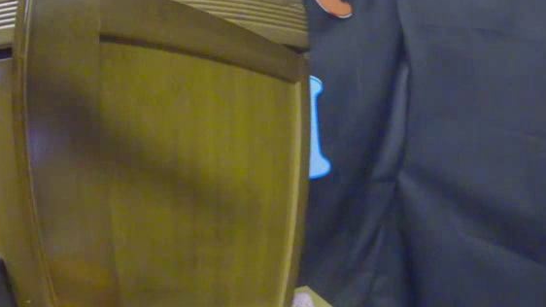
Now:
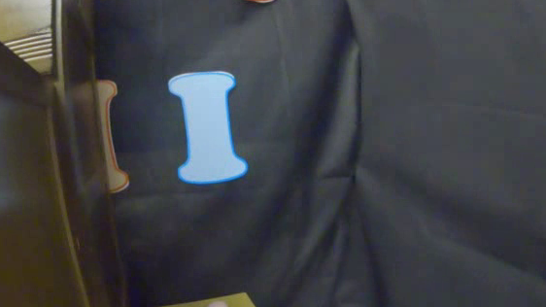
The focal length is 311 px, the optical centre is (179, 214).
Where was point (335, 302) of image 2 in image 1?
[370, 295]
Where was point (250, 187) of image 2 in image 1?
[327, 184]
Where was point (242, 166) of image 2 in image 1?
[326, 166]
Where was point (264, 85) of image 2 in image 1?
[343, 93]
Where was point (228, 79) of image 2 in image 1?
[318, 84]
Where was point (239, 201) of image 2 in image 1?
[319, 197]
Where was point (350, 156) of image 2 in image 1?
[396, 164]
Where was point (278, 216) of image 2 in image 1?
[342, 213]
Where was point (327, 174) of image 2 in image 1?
[379, 178]
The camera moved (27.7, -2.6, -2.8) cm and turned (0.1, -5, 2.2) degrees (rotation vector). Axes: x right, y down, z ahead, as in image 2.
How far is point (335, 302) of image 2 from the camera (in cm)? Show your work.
In image 1: (370, 295)
Lens distortion: too large to triangulate
Depth: about 94.3 cm
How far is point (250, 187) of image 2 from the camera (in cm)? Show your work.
In image 1: (327, 184)
Lens distortion: too large to triangulate
Depth: about 75.1 cm
